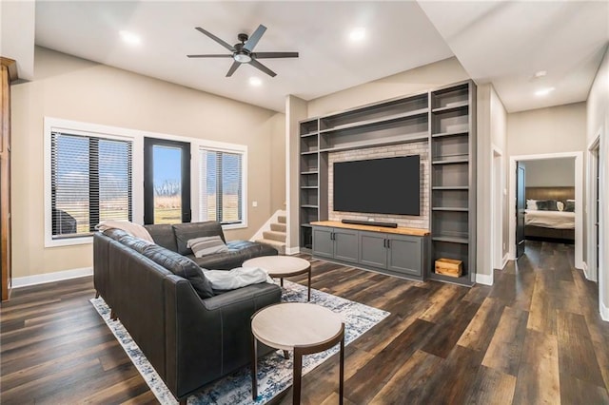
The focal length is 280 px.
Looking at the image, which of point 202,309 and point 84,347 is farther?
point 84,347

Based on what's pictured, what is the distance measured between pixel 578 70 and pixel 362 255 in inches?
153

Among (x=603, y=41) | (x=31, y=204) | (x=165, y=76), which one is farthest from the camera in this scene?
(x=165, y=76)

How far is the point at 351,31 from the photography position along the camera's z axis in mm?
3654

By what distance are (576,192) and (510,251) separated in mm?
1515

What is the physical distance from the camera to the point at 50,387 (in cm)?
192

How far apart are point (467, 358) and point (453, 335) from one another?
0.39 meters

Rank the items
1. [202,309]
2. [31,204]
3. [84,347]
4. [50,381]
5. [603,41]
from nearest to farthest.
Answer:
[202,309] → [50,381] → [84,347] → [603,41] → [31,204]

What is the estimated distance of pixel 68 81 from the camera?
427 cm

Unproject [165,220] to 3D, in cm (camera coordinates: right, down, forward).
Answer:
(-270, 34, 536)

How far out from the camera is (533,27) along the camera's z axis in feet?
8.79

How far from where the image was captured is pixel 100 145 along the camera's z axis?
15.1 ft

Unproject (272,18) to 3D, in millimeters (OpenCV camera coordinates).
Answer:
(-391, -2256, 3396)

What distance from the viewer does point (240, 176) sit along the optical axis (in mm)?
6598

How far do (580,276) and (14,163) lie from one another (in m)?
8.75

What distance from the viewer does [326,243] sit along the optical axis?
5.39m

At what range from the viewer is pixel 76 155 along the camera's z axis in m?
4.40

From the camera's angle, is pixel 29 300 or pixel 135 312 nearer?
pixel 135 312

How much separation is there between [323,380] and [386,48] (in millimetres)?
4234

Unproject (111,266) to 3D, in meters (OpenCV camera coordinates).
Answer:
(-1.86, 0.62, 2.67)

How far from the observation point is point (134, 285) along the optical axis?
209 centimetres

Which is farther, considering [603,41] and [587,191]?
[587,191]

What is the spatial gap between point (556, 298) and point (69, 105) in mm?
7430
